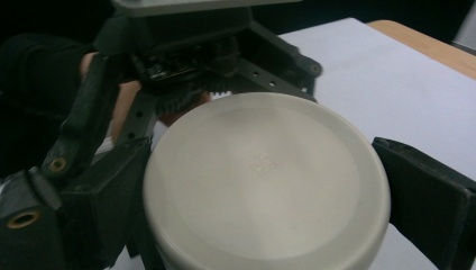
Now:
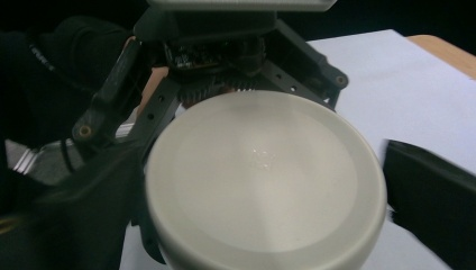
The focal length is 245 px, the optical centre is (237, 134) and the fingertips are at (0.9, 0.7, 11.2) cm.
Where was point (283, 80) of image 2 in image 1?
[261, 76]
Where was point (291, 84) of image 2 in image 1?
[270, 80]
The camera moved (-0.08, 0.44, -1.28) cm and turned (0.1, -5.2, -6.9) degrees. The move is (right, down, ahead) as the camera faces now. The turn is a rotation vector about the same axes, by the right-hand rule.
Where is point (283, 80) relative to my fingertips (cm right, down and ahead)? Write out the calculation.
Same point in image 1: (261, 76)
Lens distortion: small
Corrected for the turn = (261, 76) rotated by (-0.1, 5.2, 6.9) degrees = (291, 80)
Shift in x = 291 − 283 = 8 px, too small to triangulate
Depth ≈ 14.2 cm
Right of the camera = (x − centre x) × depth / focal length = (283 − 237) × 14.2 / 245 = 2.7 cm
Down from the camera = (y − centre y) × depth / focal length = (80 − 134) × 14.2 / 245 = -3.1 cm
Offset = (right, down, depth) − fingertips = (2.7, -3.1, 14.2) − (0.9, 0.7, 11.2) = (1.8, -3.8, 3.0) cm
If I closed now, would that point be between the fingertips? no
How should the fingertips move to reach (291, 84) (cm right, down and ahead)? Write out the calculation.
Same point in image 1: (270, 80)
Lens distortion: small
Corrected for the turn = (270, 80) rotated by (-0.1, 5.2, 6.9) degrees = (299, 85)
Shift in x = 299 − 291 = 8 px, too small to triangulate
Depth ≈ 14.2 cm
Right of the camera = (x − centre x) × depth / focal length = (291 − 237) × 14.2 / 245 = 3.1 cm
Down from the camera = (y − centre y) × depth / focal length = (84 − 134) × 14.2 / 245 = -2.9 cm
Offset = (right, down, depth) − fingertips = (3.1, -2.9, 14.2) − (0.9, 0.7, 11.2) = (2.2, -3.6, 3.0) cm
If I closed now, would that point be between the fingertips? no
